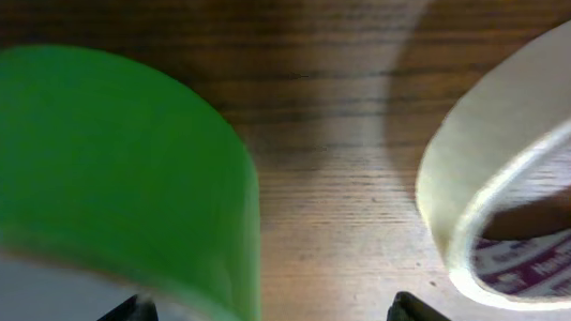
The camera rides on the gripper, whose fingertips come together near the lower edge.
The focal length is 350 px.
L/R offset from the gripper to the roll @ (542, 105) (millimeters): 55 to the right
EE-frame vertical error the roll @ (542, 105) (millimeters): 56 up
